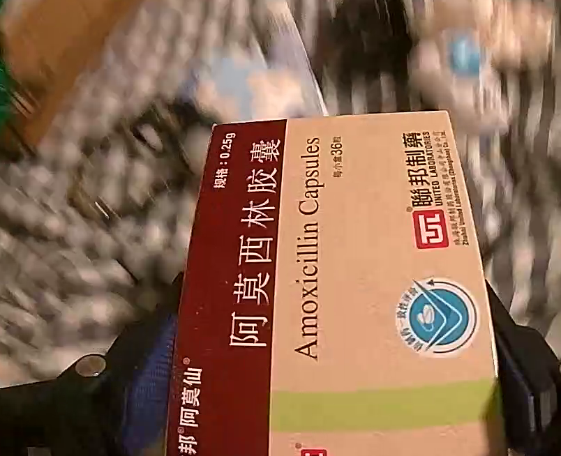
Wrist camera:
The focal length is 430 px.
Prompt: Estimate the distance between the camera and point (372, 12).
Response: I'd say 9.4 inches.

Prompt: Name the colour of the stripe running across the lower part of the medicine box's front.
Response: Lime green

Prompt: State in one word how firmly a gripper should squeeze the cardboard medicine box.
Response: Gently

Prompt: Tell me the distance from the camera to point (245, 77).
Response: Depth: 9.4 inches.

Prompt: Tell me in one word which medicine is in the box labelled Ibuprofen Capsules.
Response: Amoxicillin

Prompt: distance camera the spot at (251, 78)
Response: The depth is 9.4 inches.

